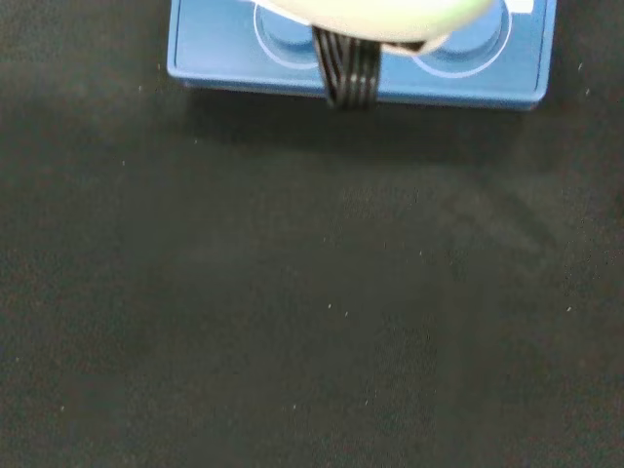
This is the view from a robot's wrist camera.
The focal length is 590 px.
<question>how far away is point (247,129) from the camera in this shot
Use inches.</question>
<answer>10.6</answer>
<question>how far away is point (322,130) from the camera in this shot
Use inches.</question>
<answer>10.4</answer>
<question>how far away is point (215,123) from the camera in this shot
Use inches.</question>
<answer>10.7</answer>
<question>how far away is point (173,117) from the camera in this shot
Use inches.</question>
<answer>10.8</answer>
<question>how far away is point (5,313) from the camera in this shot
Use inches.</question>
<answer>9.8</answer>
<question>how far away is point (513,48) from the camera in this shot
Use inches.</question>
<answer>9.6</answer>
